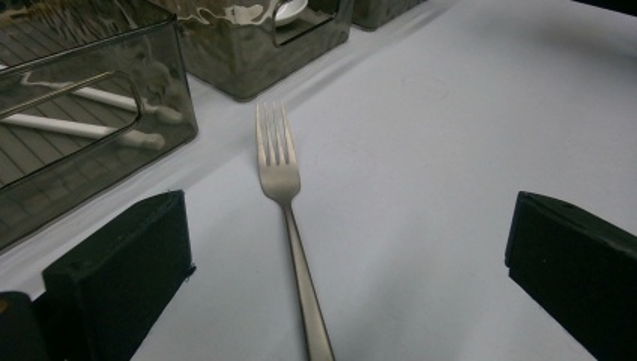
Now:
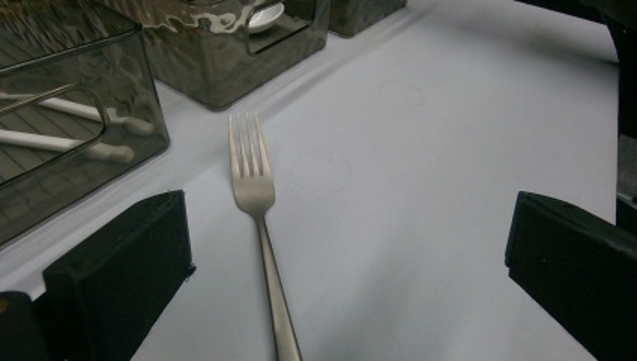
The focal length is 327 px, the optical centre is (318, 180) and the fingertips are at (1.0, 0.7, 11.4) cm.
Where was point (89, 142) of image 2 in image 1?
[124, 128]
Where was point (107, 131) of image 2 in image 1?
[141, 119]
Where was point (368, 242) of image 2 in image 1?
[391, 232]
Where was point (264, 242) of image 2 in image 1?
[291, 227]
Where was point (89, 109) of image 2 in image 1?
[121, 98]
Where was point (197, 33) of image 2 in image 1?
[226, 25]
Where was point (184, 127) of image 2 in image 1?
[211, 116]
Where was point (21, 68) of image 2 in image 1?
[60, 57]
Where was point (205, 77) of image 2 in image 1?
[232, 68]
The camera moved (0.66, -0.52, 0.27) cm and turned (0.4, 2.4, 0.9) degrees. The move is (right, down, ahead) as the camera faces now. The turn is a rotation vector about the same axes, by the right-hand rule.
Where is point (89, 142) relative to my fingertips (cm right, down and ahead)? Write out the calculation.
In image 1: (124, 128)
Lens distortion: small, but the parallax is too slight for a reliable depth
Depth ≈ 16.7 cm
Right of the camera = (x - centre x) · depth / focal length = (89 - 318) · 16.7 / 327 = -11.7 cm
Down from the camera = (y - centre y) · depth / focal length = (142 - 180) · 16.7 / 327 = -1.9 cm
Offset = (right, down, depth) - fingertips = (-11.7, -1.9, 16.7) - (1.0, 0.7, 11.4) = (-12.7, -2.6, 5.3) cm
Between the fingers? no
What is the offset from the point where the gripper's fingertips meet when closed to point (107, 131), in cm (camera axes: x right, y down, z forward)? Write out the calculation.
In image 1: (141, 119)
Lens distortion: small
With the camera's turn undone = (141, 119) rotated by (-0.4, -2.4, -0.9) degrees = (122, 123)
Disparity in x = 122 - 107 = 15 px
Pixels from centre = 122 - 318 = -196 px
Depth = (focal length · move right - pixels from centre · move ahead) / disparity = (327 · 0.66 - (-196) · 0.27) / 15 = (215.82 - (-52.92)) / 15 = 268.74 / 15 = 17.9 cm
Right of the camera ≈ -11.7 cm
Down from the camera ≈ -2.7 cm
Offset = (right, down, depth) - fingertips = (-11.7, -2.7, 17.9) - (1.0, 0.7, 11.4) = (-12.7, -3.4, 6.5) cm
Between the fingers? no
